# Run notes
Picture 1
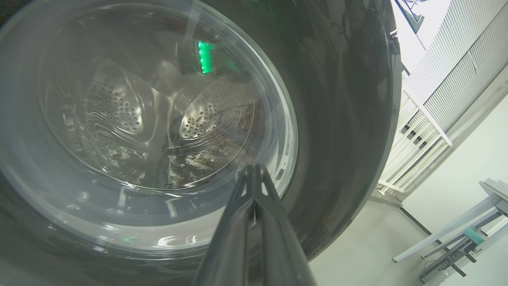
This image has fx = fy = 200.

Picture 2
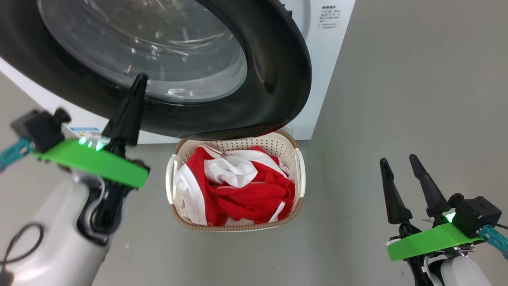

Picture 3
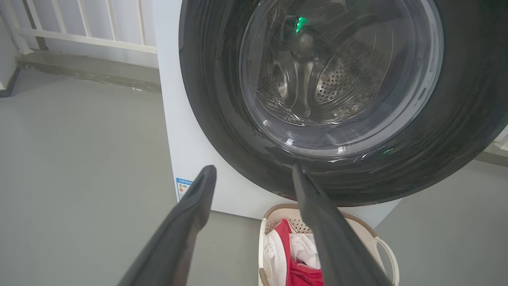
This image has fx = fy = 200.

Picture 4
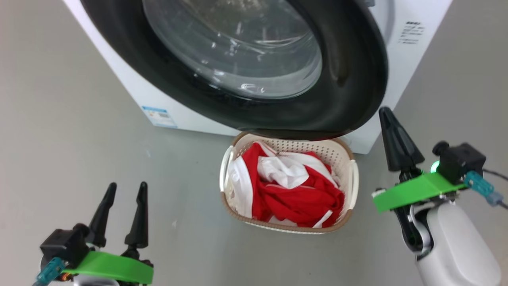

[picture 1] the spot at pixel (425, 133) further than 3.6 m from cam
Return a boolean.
false
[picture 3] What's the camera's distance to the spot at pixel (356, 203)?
about 0.40 m
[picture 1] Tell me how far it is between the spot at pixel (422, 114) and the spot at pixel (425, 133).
about 0.25 m
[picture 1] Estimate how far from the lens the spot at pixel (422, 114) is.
about 1.60 m
